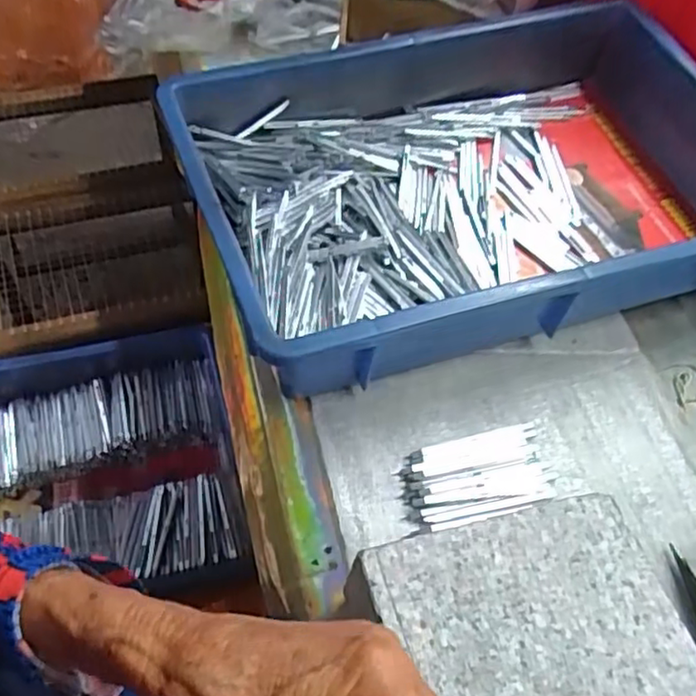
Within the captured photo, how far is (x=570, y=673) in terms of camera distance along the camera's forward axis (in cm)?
28.0

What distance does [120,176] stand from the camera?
96.1cm

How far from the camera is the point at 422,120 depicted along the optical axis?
0.61 metres

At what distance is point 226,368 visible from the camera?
0.52 meters

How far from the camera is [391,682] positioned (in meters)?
0.18

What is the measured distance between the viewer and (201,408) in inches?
28.39

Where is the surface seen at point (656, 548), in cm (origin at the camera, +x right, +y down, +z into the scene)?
(19.6, 12.8, 40.5)

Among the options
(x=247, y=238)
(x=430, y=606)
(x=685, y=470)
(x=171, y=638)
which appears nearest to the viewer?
(x=171, y=638)

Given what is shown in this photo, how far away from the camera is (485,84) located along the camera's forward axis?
0.64 m

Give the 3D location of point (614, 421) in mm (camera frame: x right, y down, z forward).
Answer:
(190, 53, 464)

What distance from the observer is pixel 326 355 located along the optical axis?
38.7 cm

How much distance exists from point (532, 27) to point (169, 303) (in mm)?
481

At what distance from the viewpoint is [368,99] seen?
60.3 cm

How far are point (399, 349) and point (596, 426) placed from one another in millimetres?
156

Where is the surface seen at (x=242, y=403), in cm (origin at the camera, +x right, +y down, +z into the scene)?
(-8.0, 4.3, 49.3)

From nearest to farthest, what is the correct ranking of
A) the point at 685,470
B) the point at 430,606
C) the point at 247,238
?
the point at 430,606, the point at 685,470, the point at 247,238

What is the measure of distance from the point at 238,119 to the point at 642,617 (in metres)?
0.47

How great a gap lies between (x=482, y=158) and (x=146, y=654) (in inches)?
20.50

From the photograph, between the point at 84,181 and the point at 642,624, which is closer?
the point at 642,624

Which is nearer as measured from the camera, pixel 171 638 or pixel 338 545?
pixel 171 638

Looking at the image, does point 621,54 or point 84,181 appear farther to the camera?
point 84,181

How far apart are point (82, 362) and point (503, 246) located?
460 millimetres

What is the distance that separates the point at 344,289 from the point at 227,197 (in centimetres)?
12.9
